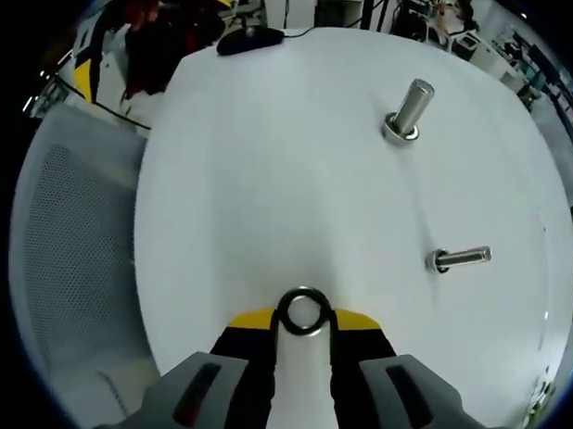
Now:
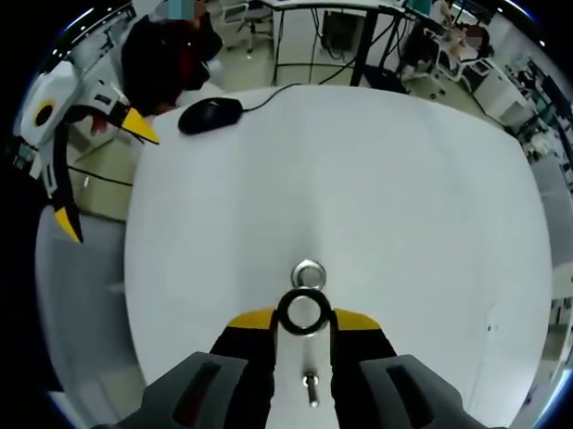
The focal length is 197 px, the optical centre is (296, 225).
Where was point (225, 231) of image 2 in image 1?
[293, 100]
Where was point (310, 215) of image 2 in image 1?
[377, 91]
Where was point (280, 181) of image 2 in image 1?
[340, 70]
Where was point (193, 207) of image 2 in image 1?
[247, 90]
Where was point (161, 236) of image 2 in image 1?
[203, 122]
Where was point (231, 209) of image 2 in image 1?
[295, 86]
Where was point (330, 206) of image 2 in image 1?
[391, 88]
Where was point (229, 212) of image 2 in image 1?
[294, 88]
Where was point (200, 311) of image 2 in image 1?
[266, 187]
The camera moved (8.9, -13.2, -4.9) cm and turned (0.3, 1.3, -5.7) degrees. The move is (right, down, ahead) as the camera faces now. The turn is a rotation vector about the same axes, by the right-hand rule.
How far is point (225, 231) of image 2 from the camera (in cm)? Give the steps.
Same point in image 1: (293, 100)
Lens distortion: too large to triangulate
Estimated depth ≈ 22.1 cm
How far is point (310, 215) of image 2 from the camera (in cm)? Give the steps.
Same point in image 1: (377, 91)
Lens distortion: too large to triangulate
Estimated depth ≈ 22.7 cm
